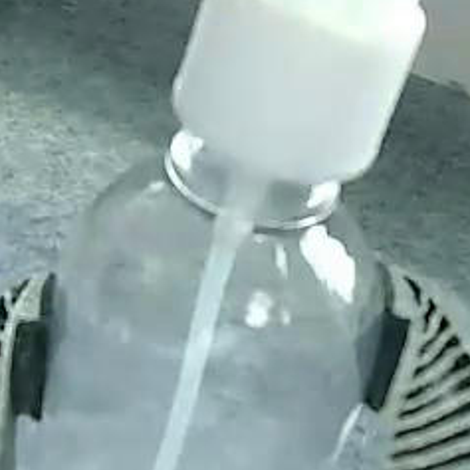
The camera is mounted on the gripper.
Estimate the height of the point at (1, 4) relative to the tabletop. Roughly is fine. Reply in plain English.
Its height is 0 centimetres.
